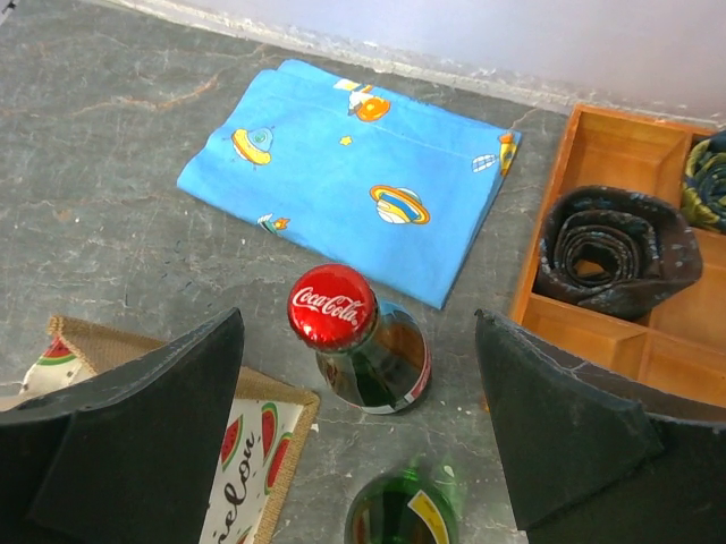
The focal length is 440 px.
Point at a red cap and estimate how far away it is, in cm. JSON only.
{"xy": [331, 303], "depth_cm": 13.4}
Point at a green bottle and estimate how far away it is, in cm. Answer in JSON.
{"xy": [406, 507], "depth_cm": 22.8}
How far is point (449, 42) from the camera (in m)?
0.403
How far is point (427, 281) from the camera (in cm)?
37.5
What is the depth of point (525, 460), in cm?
10.5
